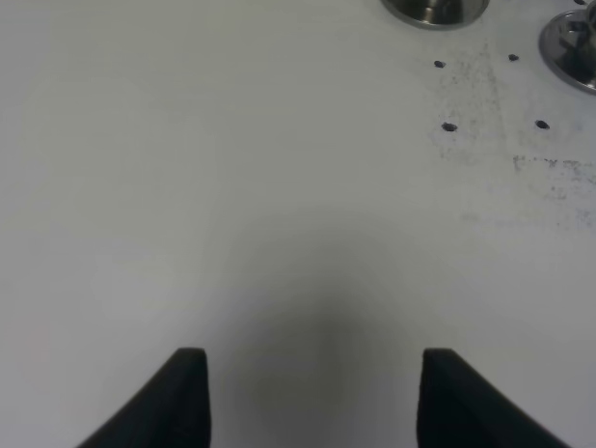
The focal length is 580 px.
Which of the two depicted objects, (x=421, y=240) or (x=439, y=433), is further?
(x=421, y=240)

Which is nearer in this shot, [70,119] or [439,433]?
[439,433]

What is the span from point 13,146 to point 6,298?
11.2 cm

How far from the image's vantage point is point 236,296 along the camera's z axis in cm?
33.1

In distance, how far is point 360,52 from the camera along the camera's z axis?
46.0cm

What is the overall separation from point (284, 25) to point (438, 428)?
41.5cm

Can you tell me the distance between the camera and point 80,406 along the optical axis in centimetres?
29.1

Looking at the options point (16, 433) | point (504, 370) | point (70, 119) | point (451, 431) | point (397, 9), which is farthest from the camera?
point (397, 9)

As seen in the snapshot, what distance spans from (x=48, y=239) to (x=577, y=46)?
0.410m

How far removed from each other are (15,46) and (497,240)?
367mm

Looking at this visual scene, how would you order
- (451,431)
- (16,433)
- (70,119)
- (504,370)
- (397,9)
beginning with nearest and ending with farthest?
(451,431), (16,433), (504,370), (70,119), (397,9)

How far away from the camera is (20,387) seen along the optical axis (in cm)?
29.5

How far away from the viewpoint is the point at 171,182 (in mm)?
374

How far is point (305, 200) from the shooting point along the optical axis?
374 millimetres

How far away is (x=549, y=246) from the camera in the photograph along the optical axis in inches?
14.49

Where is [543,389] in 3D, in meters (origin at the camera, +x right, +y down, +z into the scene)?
(0.131, 0.088, 0.314)

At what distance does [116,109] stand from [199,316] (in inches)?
6.67

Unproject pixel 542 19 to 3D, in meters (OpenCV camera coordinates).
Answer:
(0.208, -0.174, 0.502)

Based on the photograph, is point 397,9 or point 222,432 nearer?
point 222,432

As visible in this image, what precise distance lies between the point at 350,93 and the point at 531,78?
0.478 feet

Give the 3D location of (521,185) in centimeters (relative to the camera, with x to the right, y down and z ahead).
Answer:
(15.0, -2.6, 39.5)

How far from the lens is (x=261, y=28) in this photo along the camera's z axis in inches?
18.42

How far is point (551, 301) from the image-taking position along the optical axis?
345 mm
